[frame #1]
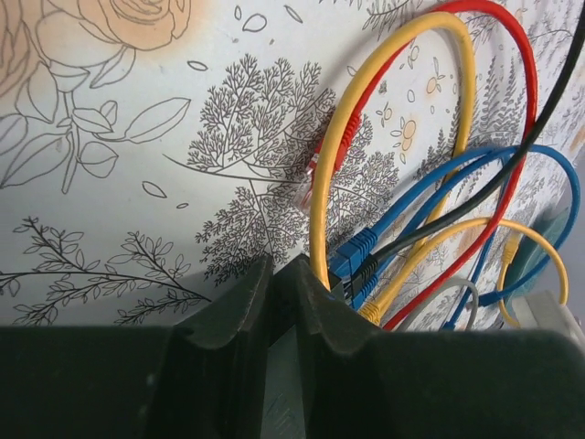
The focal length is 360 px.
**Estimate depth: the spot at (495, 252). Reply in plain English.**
0.433 m from the camera.

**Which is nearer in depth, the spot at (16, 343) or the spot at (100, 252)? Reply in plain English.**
The spot at (16, 343) is in front.

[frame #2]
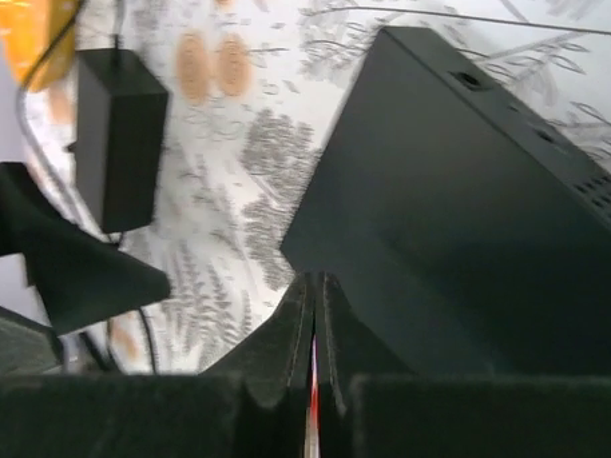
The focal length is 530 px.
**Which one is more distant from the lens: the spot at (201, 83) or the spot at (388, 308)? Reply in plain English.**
It would be the spot at (201, 83).

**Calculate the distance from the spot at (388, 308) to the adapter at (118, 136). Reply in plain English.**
roughly 0.209 m

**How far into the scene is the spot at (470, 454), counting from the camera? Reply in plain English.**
Looks like 0.031 m.

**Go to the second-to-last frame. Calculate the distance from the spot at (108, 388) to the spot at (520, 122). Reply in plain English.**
About 0.347 m.

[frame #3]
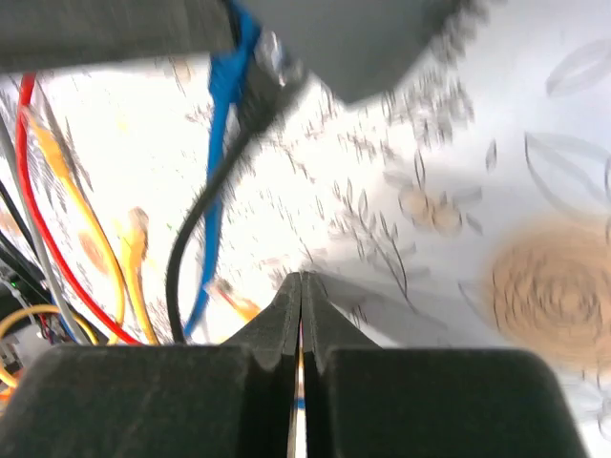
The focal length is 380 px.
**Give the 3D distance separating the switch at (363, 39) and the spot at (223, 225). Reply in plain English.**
approx 0.114 m

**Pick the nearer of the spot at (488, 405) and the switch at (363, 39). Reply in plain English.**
The spot at (488, 405), it seems.

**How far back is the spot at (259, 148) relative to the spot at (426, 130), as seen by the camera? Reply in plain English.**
0.038 m more distance.

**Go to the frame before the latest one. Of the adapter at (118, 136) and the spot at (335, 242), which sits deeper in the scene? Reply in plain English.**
Probably the adapter at (118, 136).

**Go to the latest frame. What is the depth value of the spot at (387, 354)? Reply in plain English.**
The spot at (387, 354) sits about 0.034 m away.

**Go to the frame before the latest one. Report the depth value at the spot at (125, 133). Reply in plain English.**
About 0.310 m from the camera.

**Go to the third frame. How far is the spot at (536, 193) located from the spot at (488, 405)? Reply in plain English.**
Roughly 0.076 m in a straight line.

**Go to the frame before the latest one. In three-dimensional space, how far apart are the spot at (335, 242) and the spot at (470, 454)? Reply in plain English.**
0.155 m or so.

